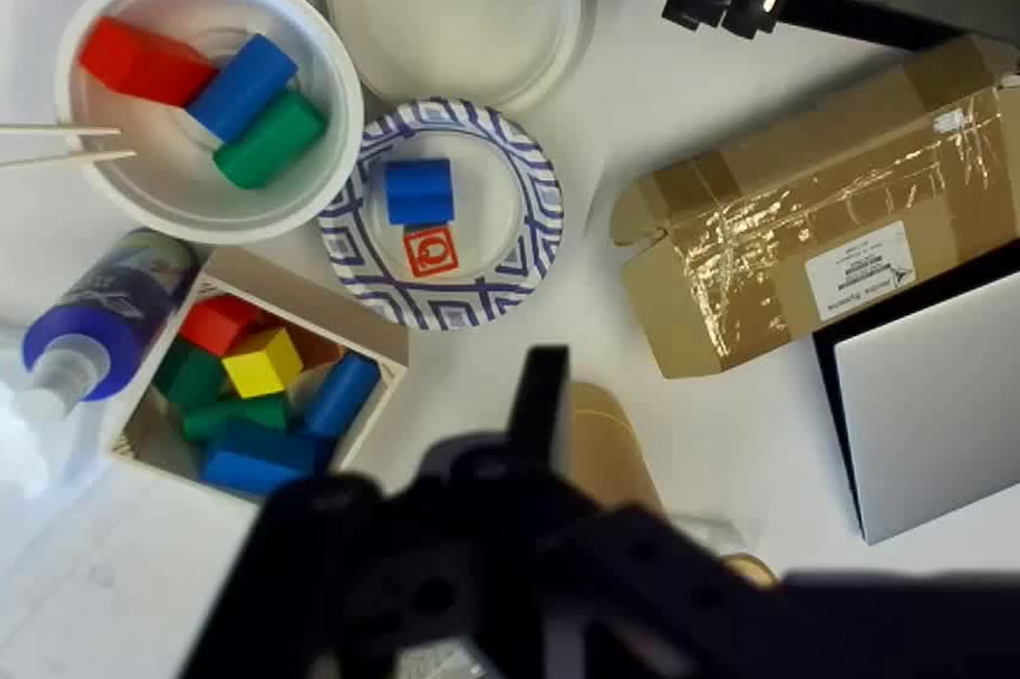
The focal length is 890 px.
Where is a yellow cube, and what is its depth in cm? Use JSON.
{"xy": [265, 365], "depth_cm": 54.5}
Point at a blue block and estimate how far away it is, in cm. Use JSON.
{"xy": [254, 75], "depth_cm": 50.1}
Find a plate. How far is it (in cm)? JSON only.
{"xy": [506, 230], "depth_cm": 60.1}
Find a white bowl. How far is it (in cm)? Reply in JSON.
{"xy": [201, 0], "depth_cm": 49.5}
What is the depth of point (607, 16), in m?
0.573
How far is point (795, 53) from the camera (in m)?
0.609
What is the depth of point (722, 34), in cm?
59.4
